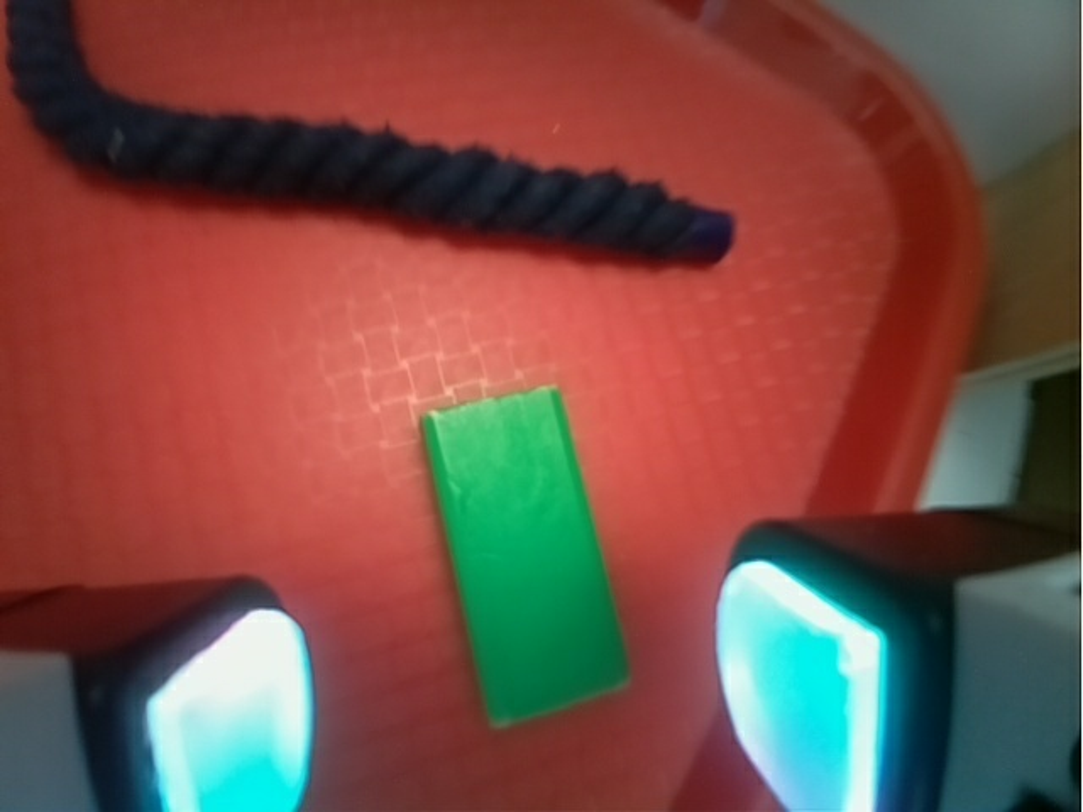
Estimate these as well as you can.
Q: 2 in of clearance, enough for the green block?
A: Yes
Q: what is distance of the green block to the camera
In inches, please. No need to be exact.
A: 4
